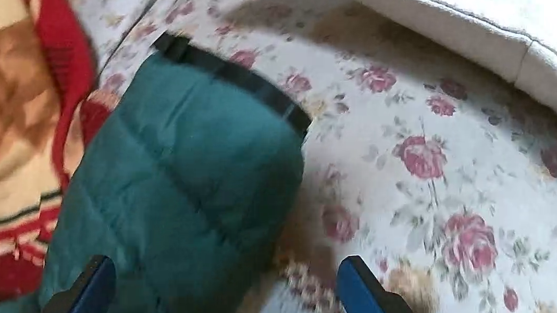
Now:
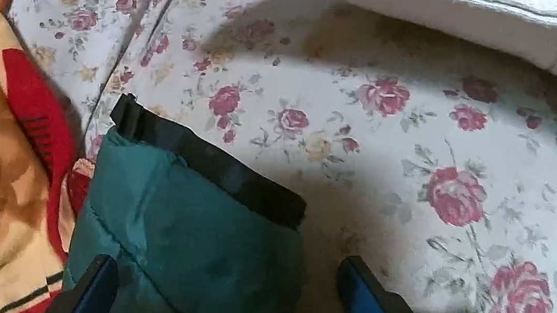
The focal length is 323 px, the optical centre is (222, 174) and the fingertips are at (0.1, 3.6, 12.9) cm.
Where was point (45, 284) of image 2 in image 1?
[37, 202]
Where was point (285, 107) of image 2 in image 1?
[293, 73]
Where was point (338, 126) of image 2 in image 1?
[335, 93]
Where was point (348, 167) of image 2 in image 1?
[339, 122]
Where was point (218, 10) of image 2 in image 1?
out of view
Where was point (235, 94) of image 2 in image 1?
[251, 57]
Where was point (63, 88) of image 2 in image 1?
[89, 28]
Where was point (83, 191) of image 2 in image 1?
[99, 115]
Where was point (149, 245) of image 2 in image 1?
[178, 141]
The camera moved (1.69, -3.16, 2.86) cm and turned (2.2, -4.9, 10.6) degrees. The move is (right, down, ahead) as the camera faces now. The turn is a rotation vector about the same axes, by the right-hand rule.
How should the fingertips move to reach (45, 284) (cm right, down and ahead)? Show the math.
Same point in image 1: (37, 202)
Lens distortion: too large to triangulate
Depth ≈ 25.0 cm
Right of the camera ≈ -16.2 cm
Down from the camera ≈ 10.0 cm
From the fingertips = (right, down, depth) - fingertips = (-16.2, 10.0, 25.0) - (0.1, 3.6, 12.9) = (-16.3, 6.4, 12.1) cm
Is that point where the fingertips would close? no
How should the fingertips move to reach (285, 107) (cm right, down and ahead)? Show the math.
Same point in image 1: (293, 73)
Lens distortion: too large to triangulate
Depth ≈ 17.3 cm
Right of the camera ≈ 3.5 cm
Down from the camera ≈ -3.7 cm
From the fingertips = (right, down, depth) - fingertips = (3.5, -3.7, 17.3) - (0.1, 3.6, 12.9) = (3.4, -7.3, 4.4) cm
Is that point where the fingertips would close? no
